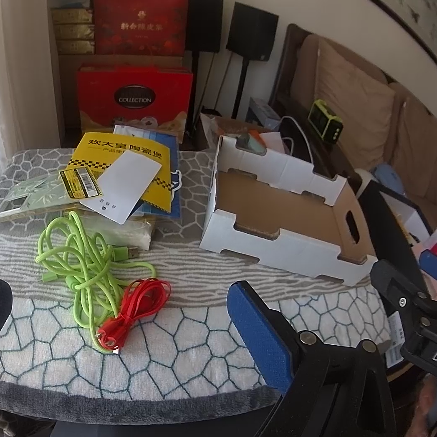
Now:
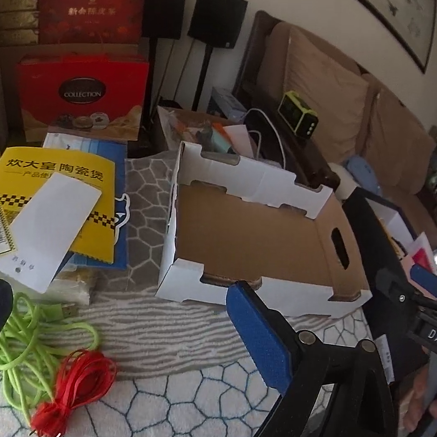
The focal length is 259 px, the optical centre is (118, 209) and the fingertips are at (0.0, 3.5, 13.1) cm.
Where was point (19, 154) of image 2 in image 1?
[97, 137]
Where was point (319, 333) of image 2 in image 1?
[334, 295]
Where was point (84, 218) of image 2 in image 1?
[150, 180]
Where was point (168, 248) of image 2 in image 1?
[210, 208]
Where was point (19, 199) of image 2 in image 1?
[102, 165]
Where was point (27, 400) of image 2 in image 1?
[94, 319]
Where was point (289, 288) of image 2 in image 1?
[303, 242]
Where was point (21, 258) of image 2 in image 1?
[106, 201]
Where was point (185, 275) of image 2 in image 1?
[222, 222]
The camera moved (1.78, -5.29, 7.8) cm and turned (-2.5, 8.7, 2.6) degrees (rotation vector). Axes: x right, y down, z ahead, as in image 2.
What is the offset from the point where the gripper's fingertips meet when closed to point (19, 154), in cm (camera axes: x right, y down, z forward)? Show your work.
Same point in image 1: (97, 137)
Lens distortion: too large to triangulate
Depth by eye ≈ 25.0 cm
Right of the camera ≈ -10.3 cm
Down from the camera ≈ -5.7 cm
From the fingertips = (right, down, depth) - fingertips = (-10.3, -5.7, 25.0) - (0.0, 3.5, 13.1) = (-10.3, -9.2, 11.9) cm
Between the fingers? no
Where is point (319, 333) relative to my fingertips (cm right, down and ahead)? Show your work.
Same point in image 1: (334, 295)
Lens distortion: too large to triangulate
Depth by eye ≈ 20.4 cm
Right of the camera ≈ 23.2 cm
Down from the camera ≈ 14.3 cm
From the fingertips = (right, down, depth) - fingertips = (23.2, 14.3, 20.4) - (0.0, 3.5, 13.1) = (23.2, 10.8, 7.3) cm
Between the fingers? no
